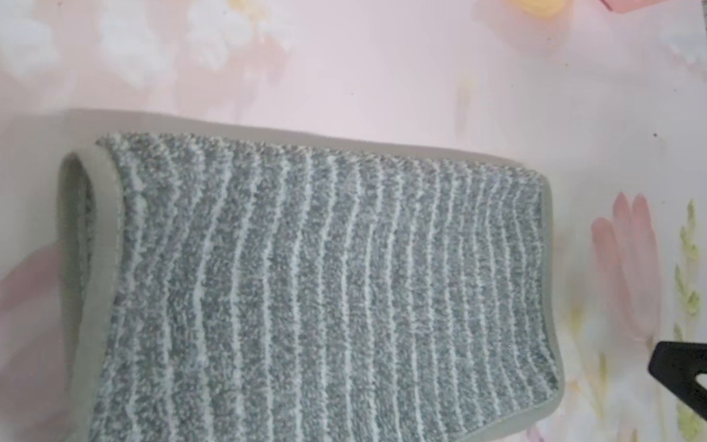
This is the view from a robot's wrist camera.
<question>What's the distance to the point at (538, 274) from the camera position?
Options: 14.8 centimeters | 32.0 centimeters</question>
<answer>32.0 centimeters</answer>
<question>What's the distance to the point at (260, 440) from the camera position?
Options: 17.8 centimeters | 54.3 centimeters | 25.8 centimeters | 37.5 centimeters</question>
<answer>17.8 centimeters</answer>
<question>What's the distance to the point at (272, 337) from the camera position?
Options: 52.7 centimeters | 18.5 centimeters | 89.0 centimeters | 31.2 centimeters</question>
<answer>18.5 centimeters</answer>
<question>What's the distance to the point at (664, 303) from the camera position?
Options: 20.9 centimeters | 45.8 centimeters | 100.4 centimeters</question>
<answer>45.8 centimeters</answer>
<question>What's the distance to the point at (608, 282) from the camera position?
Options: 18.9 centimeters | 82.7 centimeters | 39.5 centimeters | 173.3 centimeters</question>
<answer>39.5 centimeters</answer>
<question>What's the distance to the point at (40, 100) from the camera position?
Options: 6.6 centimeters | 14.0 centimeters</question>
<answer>14.0 centimeters</answer>
